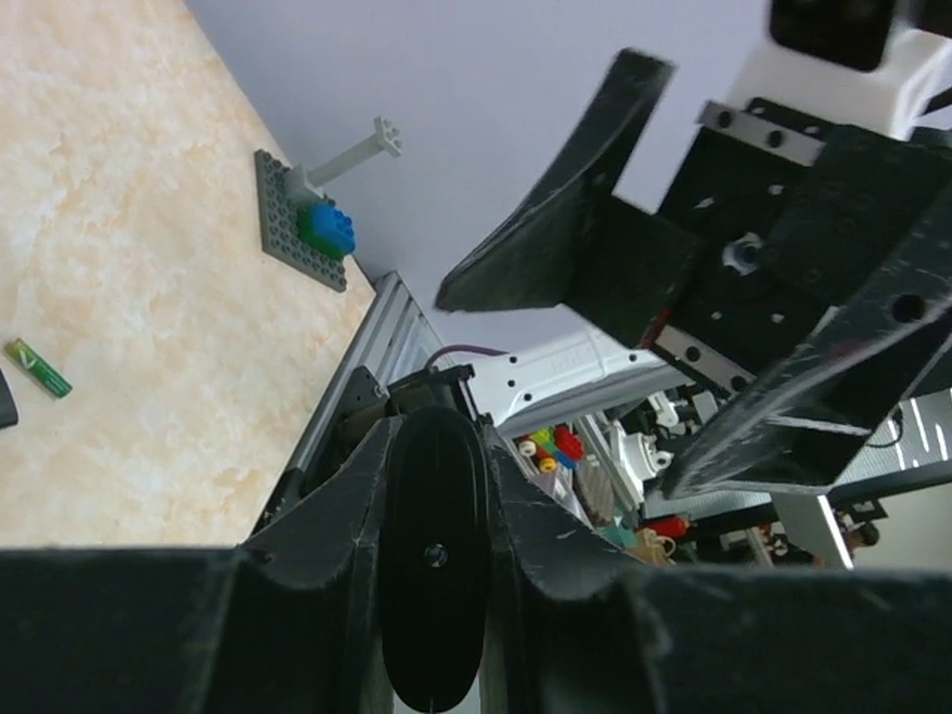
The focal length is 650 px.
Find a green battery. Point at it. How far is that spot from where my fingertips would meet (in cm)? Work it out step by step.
Where the fingertips would meet: at (434, 441), depth ≈ 14.9 cm
Green battery: at (18, 350), depth ≈ 38.5 cm
Forward = object depth - fingertip depth = 38.5 - 14.9 = 23.6 cm
Right of the fingertips ≈ -25.1 cm
Down from the fingertips ≈ -2.3 cm
Total distance = sqrt(forward^2 + right^2 + down^2) = sqrt(23.6^2 + (-25.1)^2 + (-2.3)^2) = 34.5 cm
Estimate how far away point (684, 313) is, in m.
0.252
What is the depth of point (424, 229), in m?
0.856
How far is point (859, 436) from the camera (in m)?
0.194
